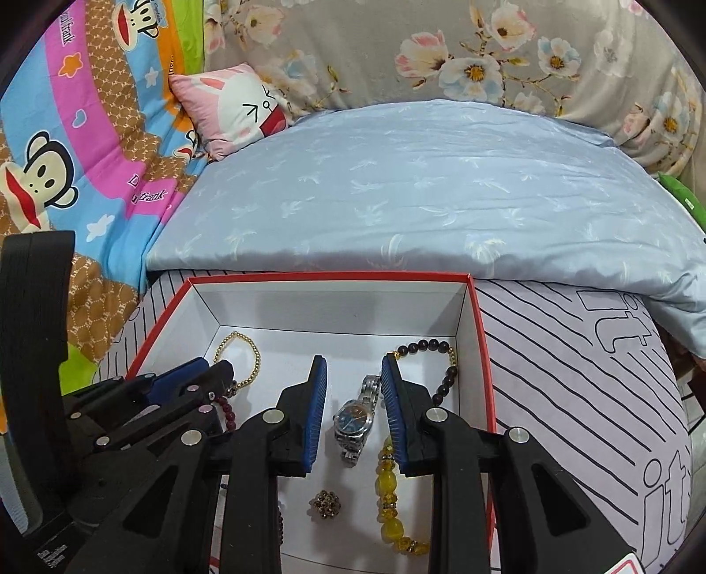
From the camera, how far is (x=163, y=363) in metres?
0.178

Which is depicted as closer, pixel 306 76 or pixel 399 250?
pixel 399 250

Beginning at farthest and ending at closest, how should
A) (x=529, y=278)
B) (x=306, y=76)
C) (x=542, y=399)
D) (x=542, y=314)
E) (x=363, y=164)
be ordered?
(x=306, y=76) > (x=363, y=164) > (x=529, y=278) > (x=542, y=314) > (x=542, y=399)

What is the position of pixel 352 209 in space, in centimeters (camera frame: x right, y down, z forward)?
(-0.2, -10.0, 30.2)

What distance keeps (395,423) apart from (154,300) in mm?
367

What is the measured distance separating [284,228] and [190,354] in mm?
168

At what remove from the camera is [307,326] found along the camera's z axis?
22.4 centimetres

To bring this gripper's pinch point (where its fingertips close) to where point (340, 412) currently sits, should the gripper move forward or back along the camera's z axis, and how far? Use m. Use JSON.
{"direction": "forward", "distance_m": 0.023}

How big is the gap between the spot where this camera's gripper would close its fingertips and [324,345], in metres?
0.093

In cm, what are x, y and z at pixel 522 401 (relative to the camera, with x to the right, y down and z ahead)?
(11.8, 7.3, 15.5)

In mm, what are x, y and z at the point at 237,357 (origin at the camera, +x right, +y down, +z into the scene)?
(-103, 53, 221)

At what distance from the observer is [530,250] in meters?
0.214

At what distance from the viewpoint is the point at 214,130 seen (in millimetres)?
614

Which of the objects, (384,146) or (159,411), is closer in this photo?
(159,411)

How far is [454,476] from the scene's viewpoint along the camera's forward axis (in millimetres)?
52

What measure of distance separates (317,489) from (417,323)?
0.137m

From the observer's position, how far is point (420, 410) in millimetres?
81

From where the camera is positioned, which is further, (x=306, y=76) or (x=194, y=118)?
(x=306, y=76)

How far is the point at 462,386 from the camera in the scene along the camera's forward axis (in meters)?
0.166

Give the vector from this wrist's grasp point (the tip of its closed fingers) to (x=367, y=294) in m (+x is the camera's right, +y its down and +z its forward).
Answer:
(0.008, -0.038, 0.060)

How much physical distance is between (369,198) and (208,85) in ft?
2.345

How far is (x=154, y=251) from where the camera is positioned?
328mm

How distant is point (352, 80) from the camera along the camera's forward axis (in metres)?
0.719

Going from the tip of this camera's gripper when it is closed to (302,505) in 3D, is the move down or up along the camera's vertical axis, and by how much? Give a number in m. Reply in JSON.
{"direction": "down", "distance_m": 0.093}

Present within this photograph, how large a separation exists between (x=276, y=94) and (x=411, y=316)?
39.01 inches

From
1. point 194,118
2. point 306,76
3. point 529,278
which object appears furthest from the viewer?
point 306,76

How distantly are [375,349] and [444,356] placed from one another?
0.053 m
